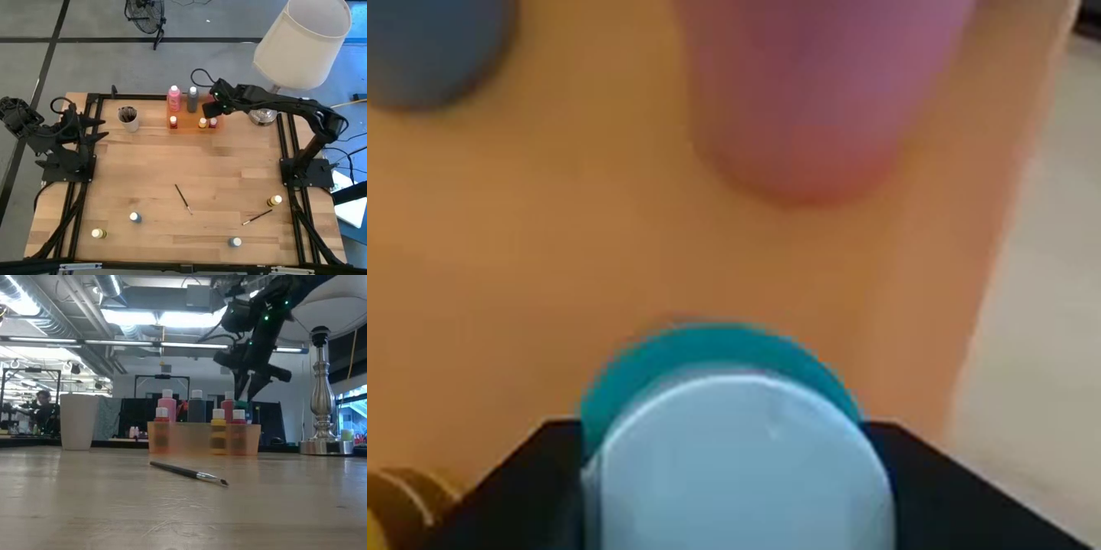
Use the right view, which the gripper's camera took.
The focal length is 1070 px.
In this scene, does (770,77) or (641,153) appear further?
(641,153)

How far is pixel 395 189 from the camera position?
0.247 metres

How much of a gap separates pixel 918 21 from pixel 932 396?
4.59 inches

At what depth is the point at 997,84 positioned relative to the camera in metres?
0.249

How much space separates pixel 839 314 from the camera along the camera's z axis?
242 mm

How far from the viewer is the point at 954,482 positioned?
0.299ft

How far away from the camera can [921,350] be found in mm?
241

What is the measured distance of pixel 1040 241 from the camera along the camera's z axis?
0.245 meters

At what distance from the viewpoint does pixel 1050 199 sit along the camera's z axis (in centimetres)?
24.7

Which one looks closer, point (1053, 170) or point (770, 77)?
point (770, 77)

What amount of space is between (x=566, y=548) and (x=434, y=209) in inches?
7.09

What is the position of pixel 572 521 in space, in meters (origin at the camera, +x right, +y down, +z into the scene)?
(-0.013, 0.020, 0.084)

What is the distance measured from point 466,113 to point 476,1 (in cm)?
3.7

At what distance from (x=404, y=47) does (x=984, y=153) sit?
5.07 inches

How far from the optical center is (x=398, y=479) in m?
0.206

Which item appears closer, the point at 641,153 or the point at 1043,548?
the point at 1043,548

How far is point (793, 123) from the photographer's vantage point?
18.4 centimetres

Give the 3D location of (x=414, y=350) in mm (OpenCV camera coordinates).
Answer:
(-74, 17, 241)

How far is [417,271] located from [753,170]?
8.3 cm

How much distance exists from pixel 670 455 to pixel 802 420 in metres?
0.012

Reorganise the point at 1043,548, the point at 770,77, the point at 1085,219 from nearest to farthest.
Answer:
the point at 1043,548
the point at 770,77
the point at 1085,219

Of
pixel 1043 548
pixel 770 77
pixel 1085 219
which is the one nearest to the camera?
pixel 1043 548

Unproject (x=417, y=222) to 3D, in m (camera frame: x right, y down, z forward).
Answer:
(-0.075, -0.012, 0.246)
